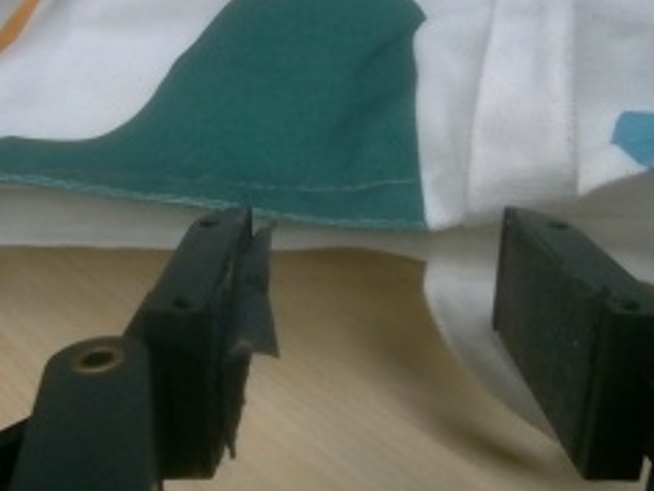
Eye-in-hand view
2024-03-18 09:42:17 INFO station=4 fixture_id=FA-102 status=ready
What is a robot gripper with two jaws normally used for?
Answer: It is normally used for grasping and holding objects so they can be moved.
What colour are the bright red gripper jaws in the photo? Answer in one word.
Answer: Black
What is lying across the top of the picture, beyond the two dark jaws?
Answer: It is a piece of white fabric with coloured patches printed on it.
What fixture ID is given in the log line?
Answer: The fixture ID in the log line is FA-102.
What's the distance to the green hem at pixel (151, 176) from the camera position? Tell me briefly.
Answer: About 0.18 m from the camera.
